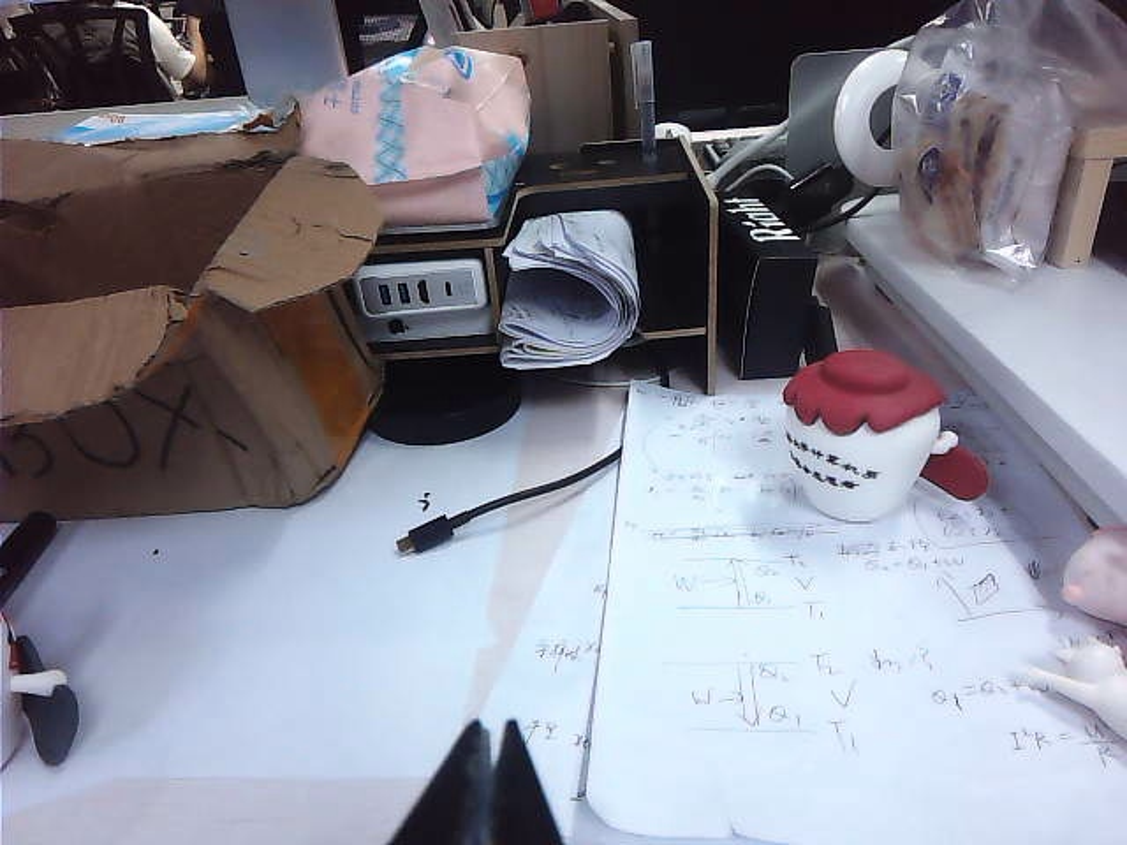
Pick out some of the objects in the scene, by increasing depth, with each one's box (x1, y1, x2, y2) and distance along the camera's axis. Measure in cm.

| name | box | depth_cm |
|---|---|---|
| white paper sheet | [588, 386, 1127, 845] | 30.1 |
| white paper sheet | [481, 472, 616, 838] | 30.2 |
| cardboard box | [0, 127, 382, 519] | 30.7 |
| red and white figurine | [784, 349, 990, 521] | 34.2 |
| black USB cable | [396, 449, 622, 553] | 37.9 |
| pink tissue pack | [301, 48, 530, 227] | 43.2 |
| clear plastic bag | [893, 0, 1127, 273] | 45.2 |
| white power strip | [352, 259, 493, 342] | 47.3 |
| black box | [718, 195, 817, 378] | 47.5 |
| black desk organizer | [370, 139, 718, 393] | 55.2 |
| white tape roll | [833, 49, 907, 187] | 55.2 |

